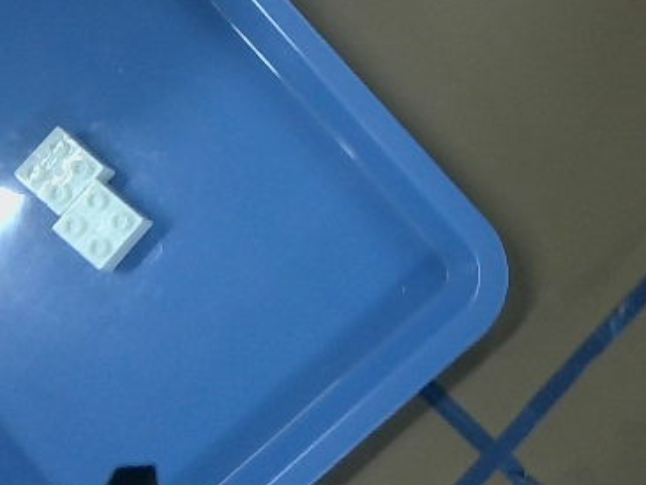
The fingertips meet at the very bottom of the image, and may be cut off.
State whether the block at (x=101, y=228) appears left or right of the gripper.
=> Left, no doubt.
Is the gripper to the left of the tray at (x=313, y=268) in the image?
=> nope
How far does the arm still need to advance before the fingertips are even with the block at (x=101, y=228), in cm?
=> 23.7 centimeters or so.
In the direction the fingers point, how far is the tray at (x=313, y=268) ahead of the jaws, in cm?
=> Approximately 24.8 centimeters.
